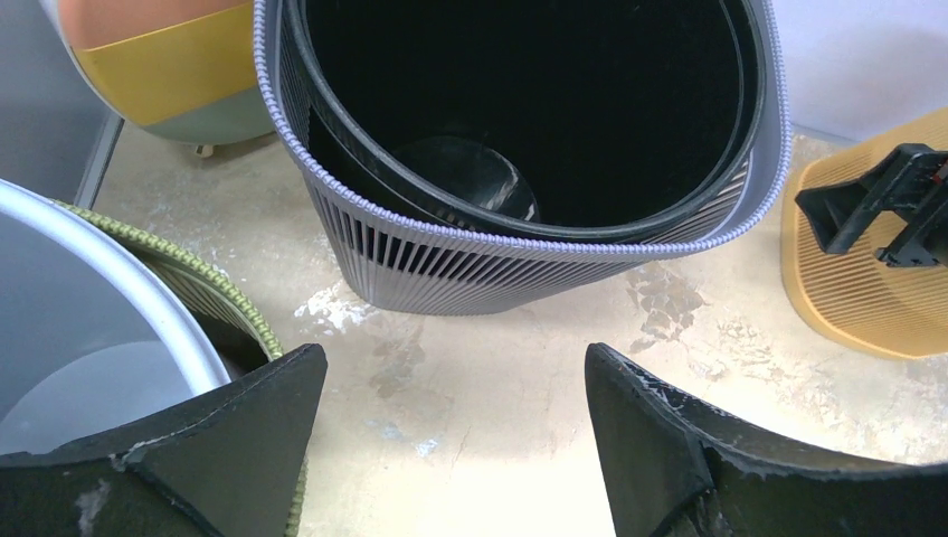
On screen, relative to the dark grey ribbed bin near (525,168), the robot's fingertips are lower.
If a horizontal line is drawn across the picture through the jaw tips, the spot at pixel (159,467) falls below it.
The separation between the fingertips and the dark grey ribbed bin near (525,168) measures 35.7cm.
